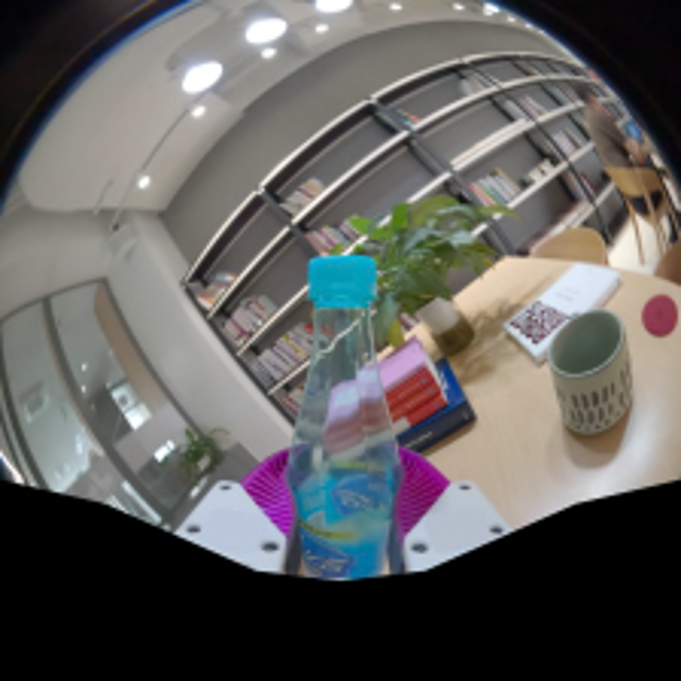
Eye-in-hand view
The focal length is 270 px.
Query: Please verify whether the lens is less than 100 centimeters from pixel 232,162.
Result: no
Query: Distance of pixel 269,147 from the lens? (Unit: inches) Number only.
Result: 70.6
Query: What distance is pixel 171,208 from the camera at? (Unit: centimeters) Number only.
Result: 212.0
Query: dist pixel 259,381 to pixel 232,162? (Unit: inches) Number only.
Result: 79.6
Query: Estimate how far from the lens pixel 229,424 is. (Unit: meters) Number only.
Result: 2.208
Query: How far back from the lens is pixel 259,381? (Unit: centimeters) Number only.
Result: 213.4
